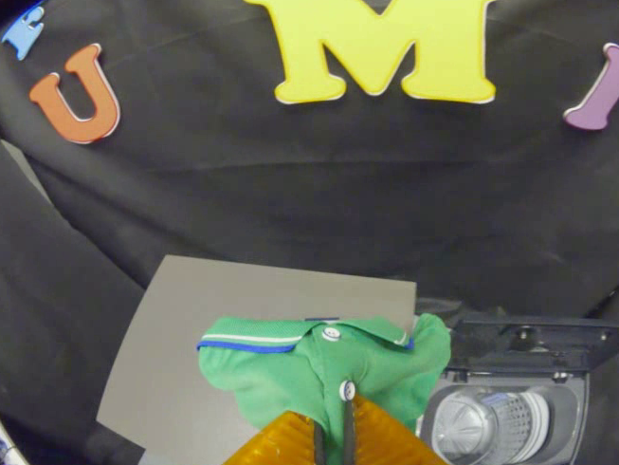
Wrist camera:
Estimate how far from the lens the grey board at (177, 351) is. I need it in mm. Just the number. 323
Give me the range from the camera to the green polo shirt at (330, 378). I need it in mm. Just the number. 123
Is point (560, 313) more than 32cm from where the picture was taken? yes
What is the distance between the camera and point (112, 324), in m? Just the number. 0.954
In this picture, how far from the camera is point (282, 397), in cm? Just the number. 11.9
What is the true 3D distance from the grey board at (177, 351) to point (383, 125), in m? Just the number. 0.543
